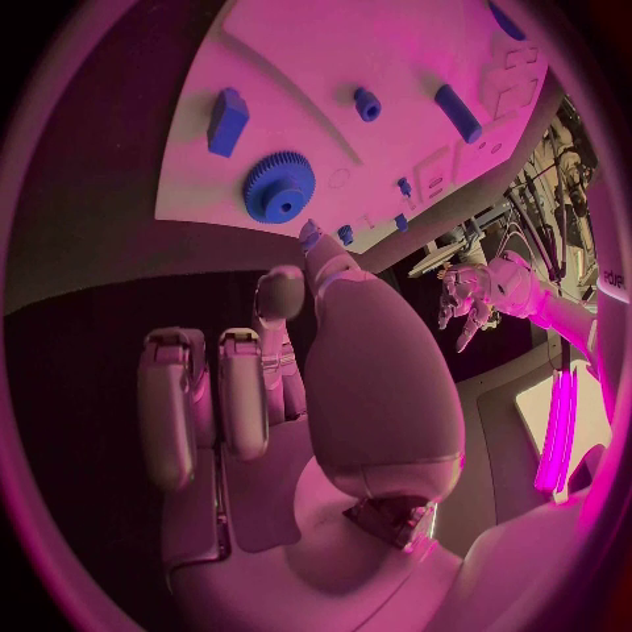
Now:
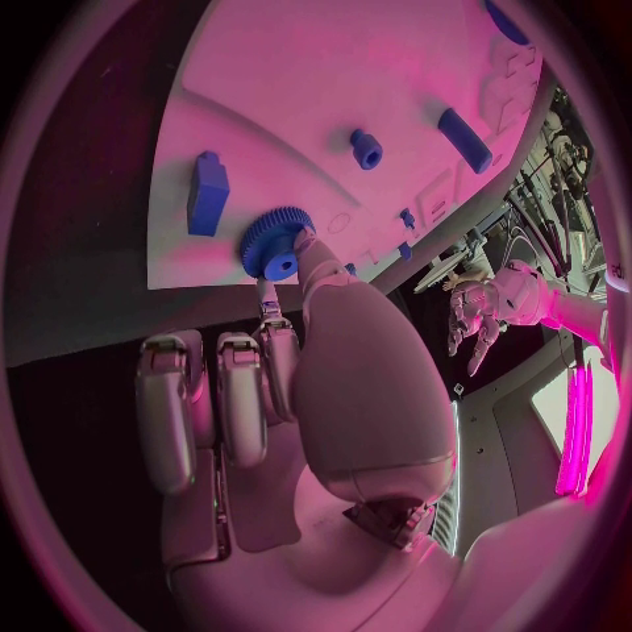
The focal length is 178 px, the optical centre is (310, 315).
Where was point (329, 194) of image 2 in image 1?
[332, 146]
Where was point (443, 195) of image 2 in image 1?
[440, 171]
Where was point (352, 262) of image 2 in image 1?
[349, 224]
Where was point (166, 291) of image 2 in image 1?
[171, 223]
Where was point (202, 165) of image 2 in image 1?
[227, 94]
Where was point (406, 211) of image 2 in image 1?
[403, 179]
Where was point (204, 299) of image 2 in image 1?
[205, 239]
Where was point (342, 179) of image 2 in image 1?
[345, 131]
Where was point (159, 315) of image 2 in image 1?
[160, 252]
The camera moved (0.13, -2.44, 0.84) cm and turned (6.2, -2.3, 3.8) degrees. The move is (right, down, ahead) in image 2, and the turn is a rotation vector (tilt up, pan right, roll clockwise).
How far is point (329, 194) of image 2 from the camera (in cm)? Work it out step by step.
In image 1: (332, 146)
Lens distortion: too large to triangulate
Depth by eye ≈ 11.6 cm
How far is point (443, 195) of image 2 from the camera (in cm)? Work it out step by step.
In image 1: (440, 171)
Lens distortion: too large to triangulate
Depth by eye ≈ 16.8 cm
